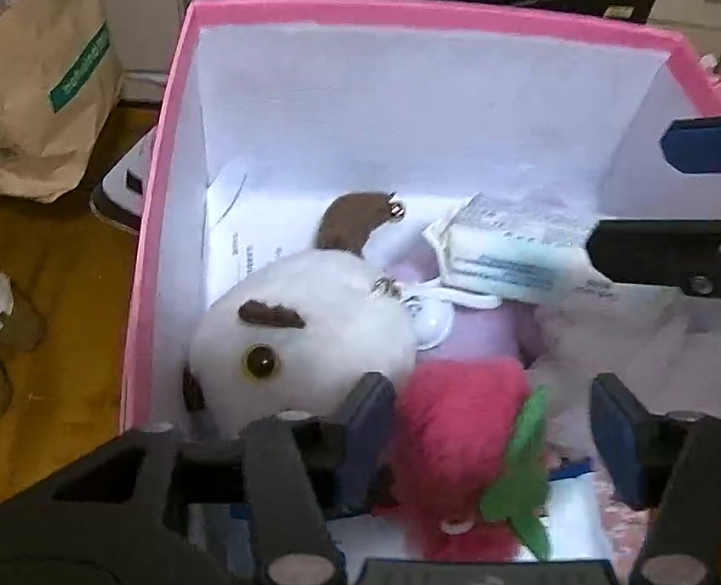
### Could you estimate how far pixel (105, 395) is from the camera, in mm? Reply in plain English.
Pixel (105, 395) is at a depth of 924 millimetres.

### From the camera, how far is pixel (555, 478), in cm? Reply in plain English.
The depth of pixel (555, 478) is 19.3 centimetres.

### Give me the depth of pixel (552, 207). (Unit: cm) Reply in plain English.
Pixel (552, 207) appears at a camera distance of 30.4 centimetres.

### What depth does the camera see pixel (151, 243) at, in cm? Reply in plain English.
Relative to the camera, pixel (151, 243) sits at a depth of 15.4 centimetres.

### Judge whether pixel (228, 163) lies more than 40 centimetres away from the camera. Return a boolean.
False

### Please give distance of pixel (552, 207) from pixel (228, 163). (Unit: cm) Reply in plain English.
As the crow flies, pixel (552, 207) to pixel (228, 163) is 15.8 centimetres.

